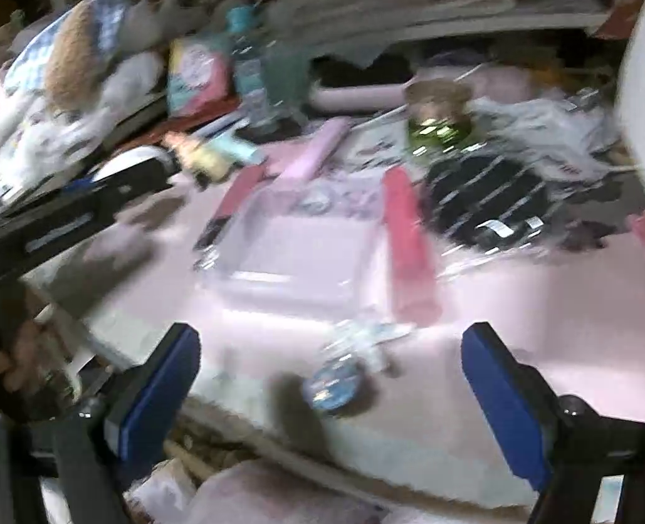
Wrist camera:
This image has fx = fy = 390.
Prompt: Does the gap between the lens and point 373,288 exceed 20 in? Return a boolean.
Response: False

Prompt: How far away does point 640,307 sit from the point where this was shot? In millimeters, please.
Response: 122

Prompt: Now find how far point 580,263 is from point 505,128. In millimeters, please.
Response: 149

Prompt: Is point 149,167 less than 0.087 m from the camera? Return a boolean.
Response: False

